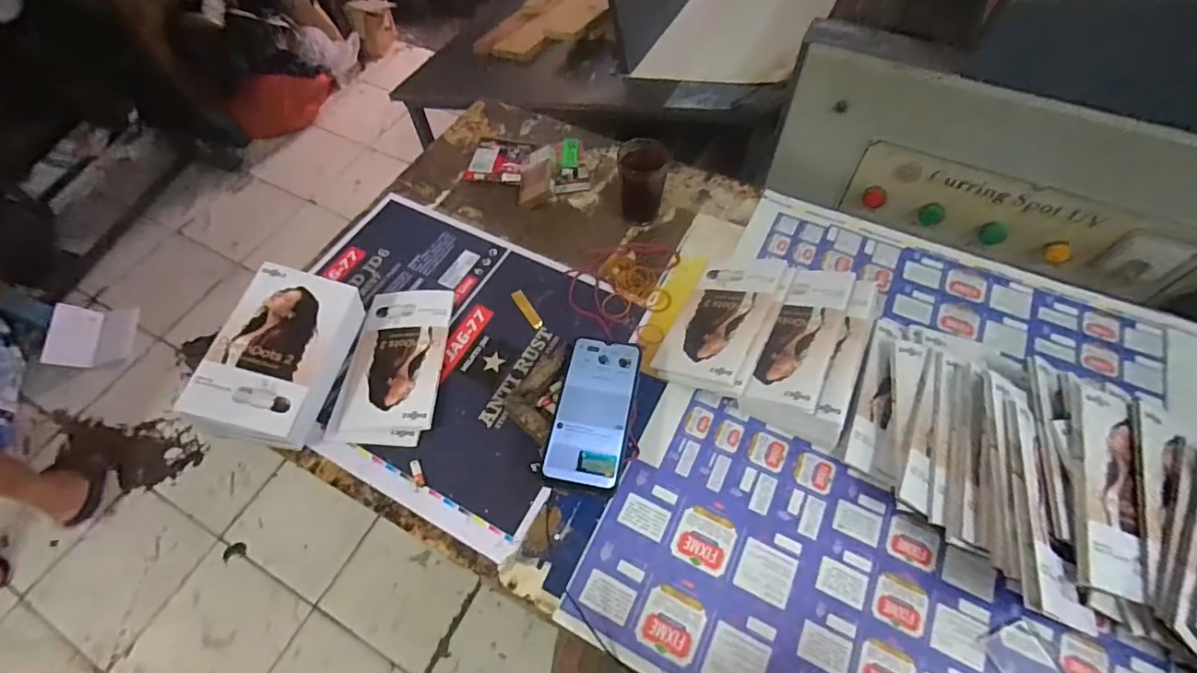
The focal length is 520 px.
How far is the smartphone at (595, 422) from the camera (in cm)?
51.1
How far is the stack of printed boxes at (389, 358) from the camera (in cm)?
59.1
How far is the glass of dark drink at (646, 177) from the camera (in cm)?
67.5
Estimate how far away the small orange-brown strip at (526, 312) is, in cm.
63.3
